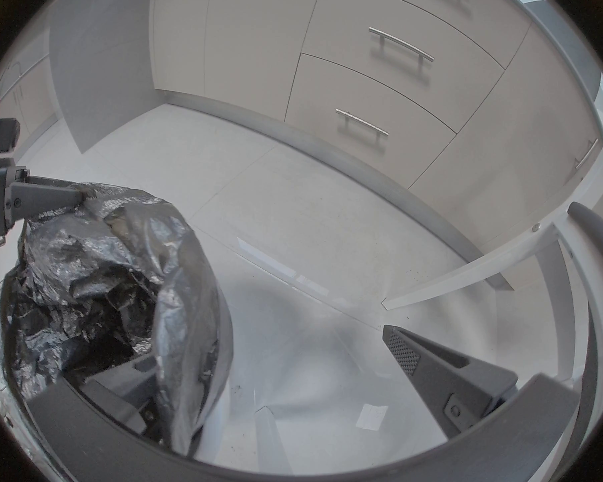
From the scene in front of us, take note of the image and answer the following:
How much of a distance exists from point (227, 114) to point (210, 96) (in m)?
0.111

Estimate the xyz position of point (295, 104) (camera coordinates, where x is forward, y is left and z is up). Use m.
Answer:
(0.441, 0.016, 0.413)

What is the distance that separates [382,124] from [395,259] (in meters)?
0.388

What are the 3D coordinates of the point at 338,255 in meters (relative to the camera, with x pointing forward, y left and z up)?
(0.436, -0.094, -0.037)

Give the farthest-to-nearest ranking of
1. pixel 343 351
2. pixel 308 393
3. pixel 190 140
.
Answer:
pixel 190 140 → pixel 343 351 → pixel 308 393

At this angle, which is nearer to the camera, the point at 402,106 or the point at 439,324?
the point at 402,106

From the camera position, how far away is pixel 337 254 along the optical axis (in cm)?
43.6

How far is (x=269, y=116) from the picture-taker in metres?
0.503

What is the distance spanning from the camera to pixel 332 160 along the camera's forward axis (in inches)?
23.58

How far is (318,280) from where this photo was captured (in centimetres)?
39.0

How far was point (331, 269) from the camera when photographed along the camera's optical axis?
412 millimetres

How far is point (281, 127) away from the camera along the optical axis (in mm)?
570

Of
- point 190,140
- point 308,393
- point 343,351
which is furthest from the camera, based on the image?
point 190,140

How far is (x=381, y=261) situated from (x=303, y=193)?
305 mm

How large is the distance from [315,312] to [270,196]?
0.328 meters

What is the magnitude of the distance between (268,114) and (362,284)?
1.976 ft

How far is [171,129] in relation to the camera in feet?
1.744

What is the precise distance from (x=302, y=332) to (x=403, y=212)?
1.873 ft

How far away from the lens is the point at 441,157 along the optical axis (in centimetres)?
36.5

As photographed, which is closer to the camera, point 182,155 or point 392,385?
point 392,385

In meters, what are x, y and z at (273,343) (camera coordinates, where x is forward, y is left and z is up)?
(0.301, 0.054, -0.199)

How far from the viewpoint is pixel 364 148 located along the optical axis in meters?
0.460

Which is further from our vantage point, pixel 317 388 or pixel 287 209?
pixel 287 209
